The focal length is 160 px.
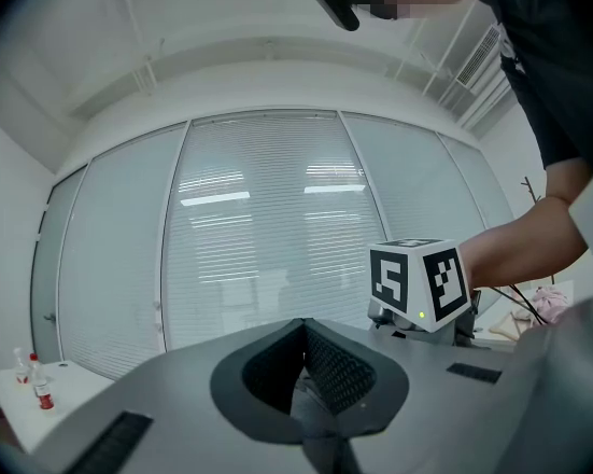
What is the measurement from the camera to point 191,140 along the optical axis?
88.5 centimetres

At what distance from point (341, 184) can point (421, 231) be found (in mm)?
535

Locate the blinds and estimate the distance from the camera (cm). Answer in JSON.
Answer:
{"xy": [271, 265], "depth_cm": 68.7}

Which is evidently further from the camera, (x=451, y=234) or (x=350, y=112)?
(x=350, y=112)

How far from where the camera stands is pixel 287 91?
1.113m

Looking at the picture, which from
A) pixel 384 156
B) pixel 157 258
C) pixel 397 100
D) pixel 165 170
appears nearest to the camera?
pixel 157 258

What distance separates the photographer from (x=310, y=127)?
3.189ft

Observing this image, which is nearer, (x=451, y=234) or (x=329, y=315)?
(x=329, y=315)

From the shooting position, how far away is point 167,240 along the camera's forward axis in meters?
0.681

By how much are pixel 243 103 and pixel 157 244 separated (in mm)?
1133

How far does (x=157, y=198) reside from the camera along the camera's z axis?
0.734 metres

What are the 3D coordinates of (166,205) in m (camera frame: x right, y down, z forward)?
(-0.679, -0.166, 0.720)

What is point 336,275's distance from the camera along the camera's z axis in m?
0.690

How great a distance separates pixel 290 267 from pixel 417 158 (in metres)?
1.219

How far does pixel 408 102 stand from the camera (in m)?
1.317

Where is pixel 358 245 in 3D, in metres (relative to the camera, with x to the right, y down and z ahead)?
(0.296, 0.038, 0.740)

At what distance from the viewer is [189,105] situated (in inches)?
39.08

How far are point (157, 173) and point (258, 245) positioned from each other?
79.1 cm
